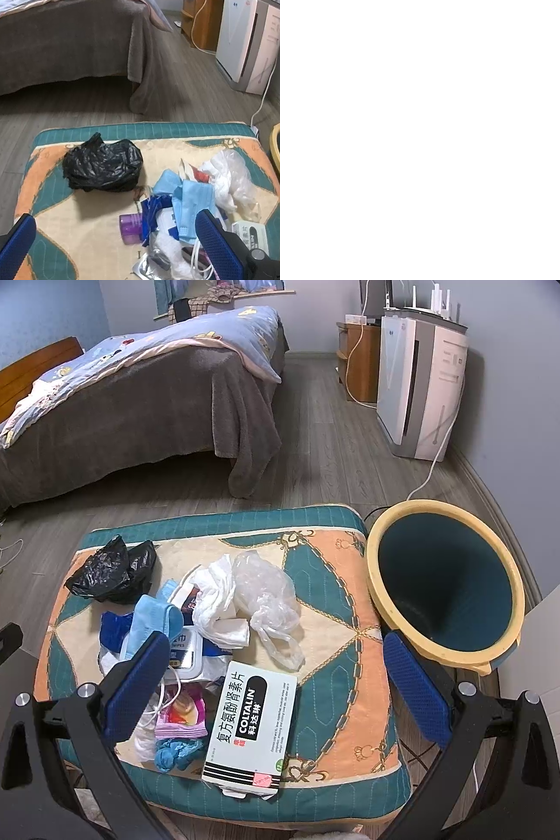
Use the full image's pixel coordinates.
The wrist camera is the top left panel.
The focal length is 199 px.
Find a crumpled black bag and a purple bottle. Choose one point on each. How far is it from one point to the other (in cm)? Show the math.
Crumpled black bag: pixel (101, 165), depth: about 34.1 cm
Purple bottle: pixel (132, 228), depth: about 27.4 cm
Difference across the image: about 10.1 cm
Depth difference = 34.1 - 27.4 = 6.7 cm
Straight-line distance = sqrt(difference across the image^2 + depth difference^2) = sqrt(10.1^2 + 6.7^2) = 12.1 cm
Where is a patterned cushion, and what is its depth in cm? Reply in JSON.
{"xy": [48, 255], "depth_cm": 27.1}
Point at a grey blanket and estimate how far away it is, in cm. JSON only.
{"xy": [26, 42], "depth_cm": 66.9}
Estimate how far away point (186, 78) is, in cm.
103.5
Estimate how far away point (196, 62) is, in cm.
119.4
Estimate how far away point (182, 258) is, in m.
0.214
